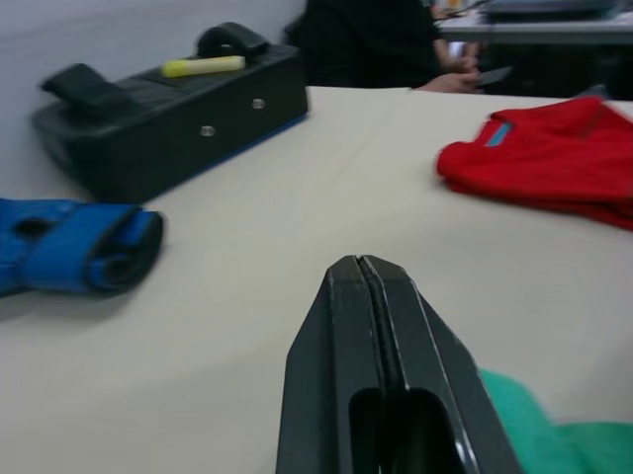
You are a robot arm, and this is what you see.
Query: 300 mm — is the point at (529, 123) closer than that to the camera? Answer in JSON.
Result: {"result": false}
Query: Which of the point at (188, 110) and the point at (371, 312) is the camera farther from? Answer in JSON.
Result: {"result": "point at (188, 110)"}
Query: What distance separates the point at (480, 42) from the camera, in millimeters? Answer in JSON.
Result: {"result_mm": 1030}
